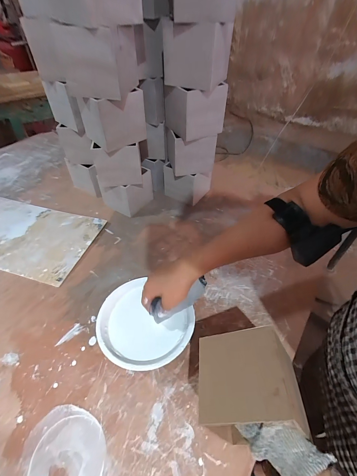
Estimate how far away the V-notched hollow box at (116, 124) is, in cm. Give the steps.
Edges: (83, 125), (145, 115)
Physical size ≈ 14.7 cm
Size in pixels = sqrt((145 - 83)^2 + (125 - 115)^2) = 63 px
Focal length ≈ 240 px
Depth = focal length * physical size / size in pixels = 240 * 14.7 / 63 = 56.0 cm
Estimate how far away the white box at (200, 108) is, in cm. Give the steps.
Edges: (164, 111), (225, 111)
Physical size ≈ 14.6 cm
Size in pixels = 225 - 164 = 61 px
Depth = focal length * physical size / size in pixels = 240 * 14.6 / 61 = 57.4 cm
